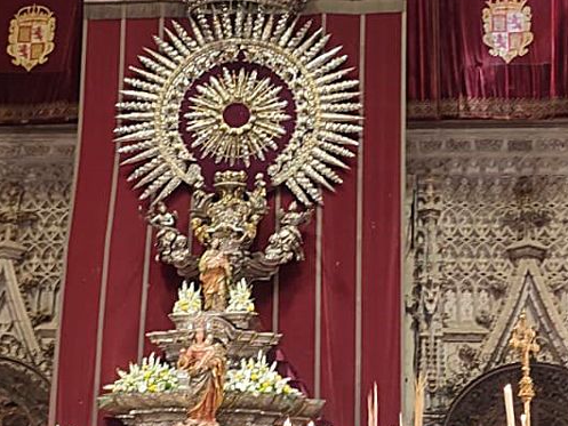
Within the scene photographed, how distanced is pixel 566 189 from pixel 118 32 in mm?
4915

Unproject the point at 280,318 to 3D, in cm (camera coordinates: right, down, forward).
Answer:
(-3, 95, 1093)

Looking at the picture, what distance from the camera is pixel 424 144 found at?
41.9 ft

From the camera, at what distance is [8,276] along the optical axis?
12.8 metres

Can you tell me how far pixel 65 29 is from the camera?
13.0 m

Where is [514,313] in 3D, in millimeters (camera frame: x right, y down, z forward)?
(2318, 1009, 12336)

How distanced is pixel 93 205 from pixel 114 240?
417 millimetres

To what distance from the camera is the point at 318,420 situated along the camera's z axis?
10.5 meters

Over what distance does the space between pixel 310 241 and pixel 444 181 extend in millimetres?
2337

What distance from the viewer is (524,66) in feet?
41.2

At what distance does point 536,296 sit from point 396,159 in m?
2.29

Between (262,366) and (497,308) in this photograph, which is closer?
(262,366)

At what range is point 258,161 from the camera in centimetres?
1133

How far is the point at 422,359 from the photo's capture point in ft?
40.4

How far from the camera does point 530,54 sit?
12.6 m

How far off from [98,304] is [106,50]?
2586 mm

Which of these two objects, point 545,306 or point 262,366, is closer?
point 262,366

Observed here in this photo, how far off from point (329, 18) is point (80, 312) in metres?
3.72

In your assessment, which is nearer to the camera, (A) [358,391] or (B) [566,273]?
(A) [358,391]

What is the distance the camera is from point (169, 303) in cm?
1100

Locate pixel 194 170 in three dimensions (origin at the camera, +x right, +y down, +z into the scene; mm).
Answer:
(-836, -396, 11220)
